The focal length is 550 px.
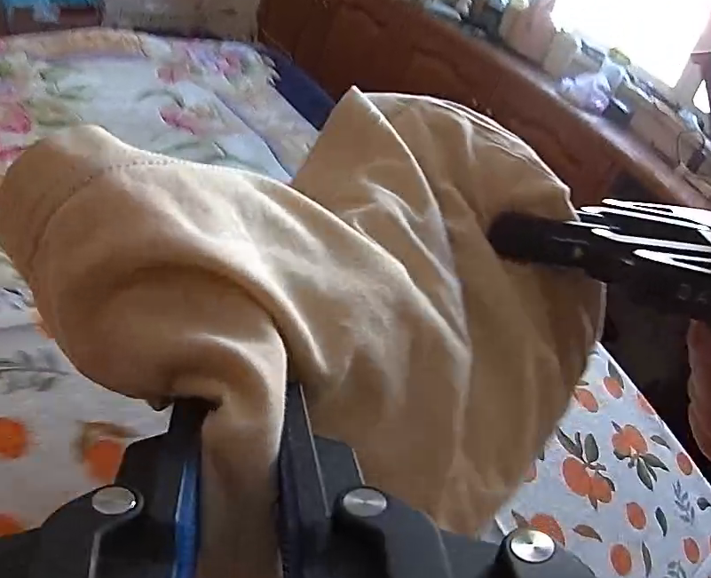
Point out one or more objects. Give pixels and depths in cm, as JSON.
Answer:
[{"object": "cluttered wooden dresser", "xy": [430, 49], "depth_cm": 153.7}, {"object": "beige garment", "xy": [343, 272], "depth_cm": 13.5}]

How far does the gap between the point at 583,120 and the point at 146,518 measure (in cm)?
142.6

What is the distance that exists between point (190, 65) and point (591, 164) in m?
1.00

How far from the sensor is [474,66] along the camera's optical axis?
1456 mm

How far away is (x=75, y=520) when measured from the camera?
6.5 cm

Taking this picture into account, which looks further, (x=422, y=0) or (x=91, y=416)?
(x=422, y=0)

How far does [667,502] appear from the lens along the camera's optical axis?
1.069ft

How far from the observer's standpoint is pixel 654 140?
1.45 m

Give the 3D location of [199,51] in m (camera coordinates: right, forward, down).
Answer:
(-0.365, 1.216, -0.585)

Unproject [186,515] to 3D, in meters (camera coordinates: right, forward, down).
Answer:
(-0.024, 0.074, 0.034)

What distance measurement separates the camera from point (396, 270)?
0.14m

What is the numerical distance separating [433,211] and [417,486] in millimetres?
81

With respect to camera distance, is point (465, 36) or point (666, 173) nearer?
point (666, 173)

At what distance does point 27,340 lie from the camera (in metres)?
0.22

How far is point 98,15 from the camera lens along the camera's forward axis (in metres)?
1.44

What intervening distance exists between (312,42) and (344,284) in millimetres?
1956

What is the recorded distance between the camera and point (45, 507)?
0.569 feet

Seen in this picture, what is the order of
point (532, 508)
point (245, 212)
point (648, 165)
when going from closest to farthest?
point (245, 212) < point (532, 508) < point (648, 165)
